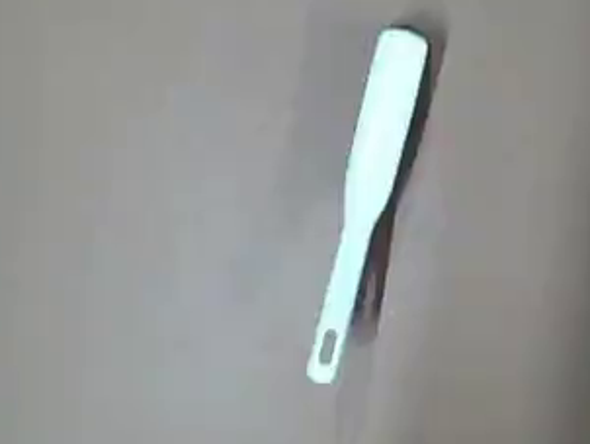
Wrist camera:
What's the z-distance of the point at (409,435) from the camera? about 66.0 centimeters
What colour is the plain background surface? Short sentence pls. The surface is a brownish grey.
depth of the point at (90,253) about 68.9 centimeters
If I'm looking through this camera, how far away is the spot near (366,194)? about 58.6 centimeters
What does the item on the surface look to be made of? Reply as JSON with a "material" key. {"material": "plastic"}
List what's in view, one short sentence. There's one long, flat utensil-like item with a slot in its handle, lying on a plain surface.
